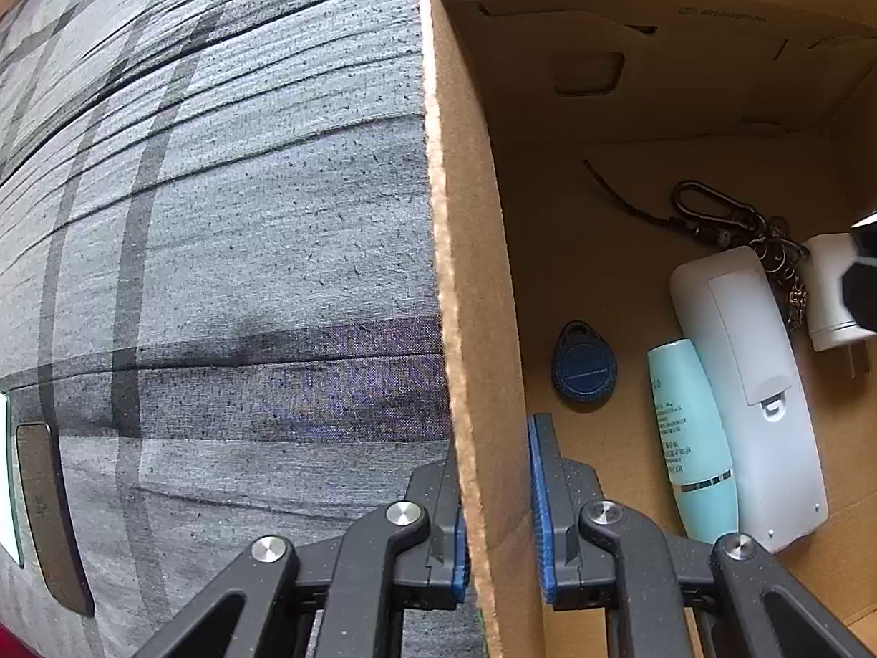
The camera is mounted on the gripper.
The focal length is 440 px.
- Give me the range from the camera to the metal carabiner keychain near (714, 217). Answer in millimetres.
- The camera is 186 millimetres from the metal carabiner keychain near (714, 217).
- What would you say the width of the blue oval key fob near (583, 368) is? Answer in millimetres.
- Around 28 millimetres, I'd say.
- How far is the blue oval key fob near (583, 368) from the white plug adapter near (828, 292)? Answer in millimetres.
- roughly 118 millimetres
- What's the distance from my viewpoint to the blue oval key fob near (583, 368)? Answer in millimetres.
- That's 176 millimetres.
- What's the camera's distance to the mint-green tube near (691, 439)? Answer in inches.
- Close to 5.9 inches.
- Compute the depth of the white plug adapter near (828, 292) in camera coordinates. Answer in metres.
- It's 0.156 metres away.
